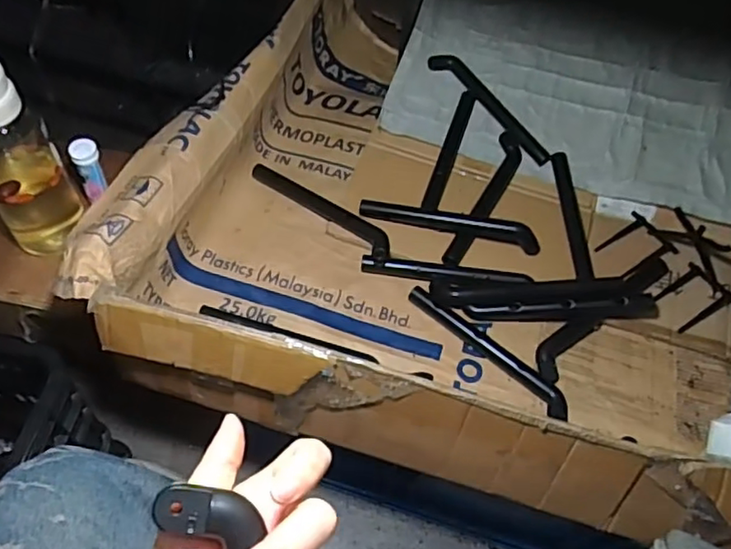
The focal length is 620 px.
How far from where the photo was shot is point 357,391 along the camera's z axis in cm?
62.2

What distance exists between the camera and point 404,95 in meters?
0.937

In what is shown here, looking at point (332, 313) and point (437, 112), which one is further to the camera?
point (437, 112)

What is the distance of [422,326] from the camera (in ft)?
2.562

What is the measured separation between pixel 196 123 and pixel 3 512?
48.3 centimetres

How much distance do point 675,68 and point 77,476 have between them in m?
0.937

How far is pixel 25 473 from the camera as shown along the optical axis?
0.451 meters

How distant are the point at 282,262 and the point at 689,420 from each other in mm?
538

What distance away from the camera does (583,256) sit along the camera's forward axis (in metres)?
0.838

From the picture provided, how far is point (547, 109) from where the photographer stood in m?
0.934

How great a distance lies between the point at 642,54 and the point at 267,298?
670 mm

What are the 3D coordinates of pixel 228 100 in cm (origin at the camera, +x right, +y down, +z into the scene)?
(-17.5, -22.2, 78.8)

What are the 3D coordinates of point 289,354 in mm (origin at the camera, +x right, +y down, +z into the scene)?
(-75, 79, 607)

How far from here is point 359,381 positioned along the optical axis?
61.7 cm

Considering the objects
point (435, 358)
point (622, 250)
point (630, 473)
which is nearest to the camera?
point (630, 473)

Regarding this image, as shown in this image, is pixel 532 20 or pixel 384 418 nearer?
pixel 384 418

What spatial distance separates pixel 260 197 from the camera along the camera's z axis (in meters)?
0.850

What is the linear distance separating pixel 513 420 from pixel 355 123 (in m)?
0.538

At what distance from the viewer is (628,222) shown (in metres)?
0.864

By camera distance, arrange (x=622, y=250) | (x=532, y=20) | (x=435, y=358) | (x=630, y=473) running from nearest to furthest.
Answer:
(x=630, y=473)
(x=435, y=358)
(x=622, y=250)
(x=532, y=20)

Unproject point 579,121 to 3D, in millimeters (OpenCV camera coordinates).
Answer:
(320, -228, 921)

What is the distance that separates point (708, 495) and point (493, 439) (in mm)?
203

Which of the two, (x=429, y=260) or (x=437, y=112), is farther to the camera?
(x=437, y=112)
